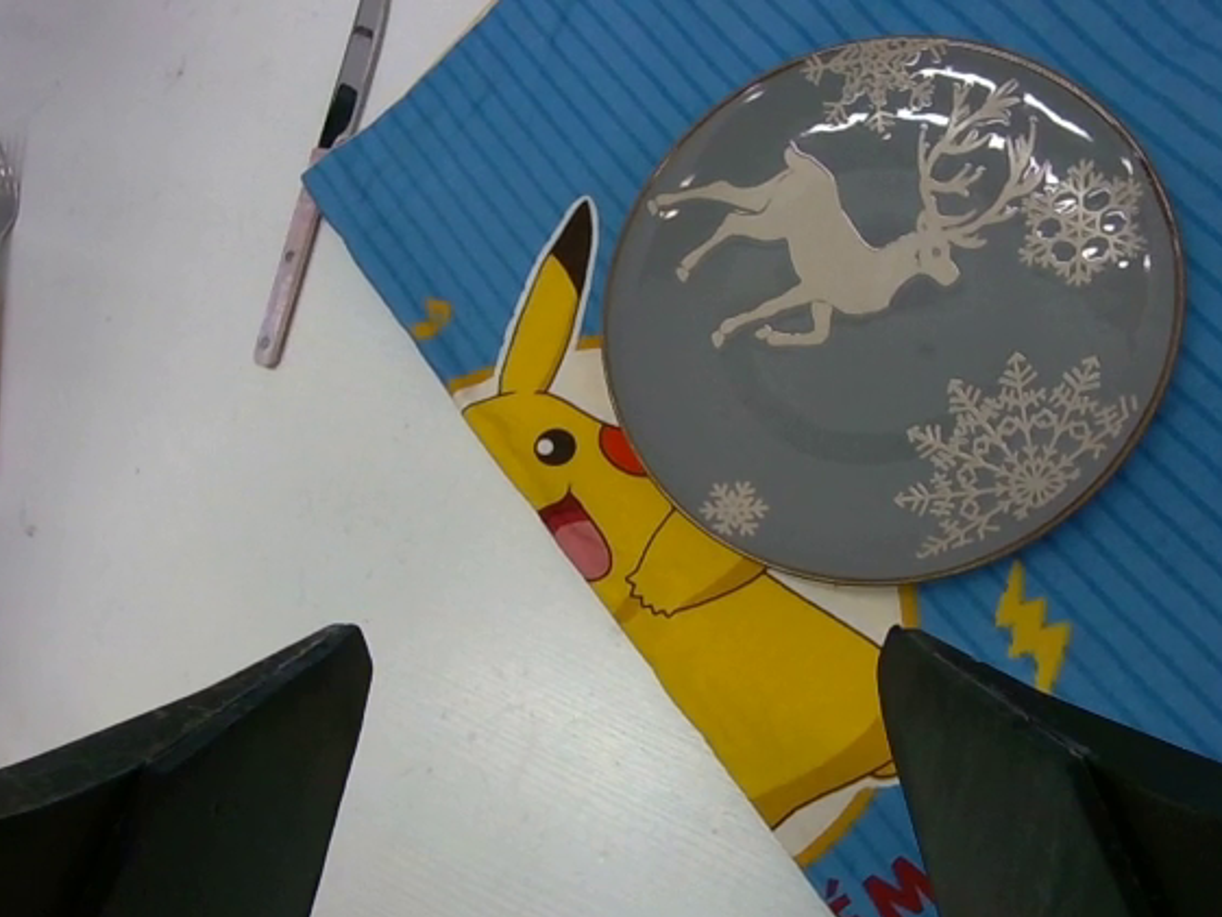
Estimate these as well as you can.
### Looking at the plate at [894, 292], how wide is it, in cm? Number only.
21.1

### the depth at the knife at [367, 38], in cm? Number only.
43.6

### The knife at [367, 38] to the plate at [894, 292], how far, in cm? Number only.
30.2

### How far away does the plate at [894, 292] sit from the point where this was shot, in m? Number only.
0.336

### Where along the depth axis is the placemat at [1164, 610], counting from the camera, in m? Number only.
0.302

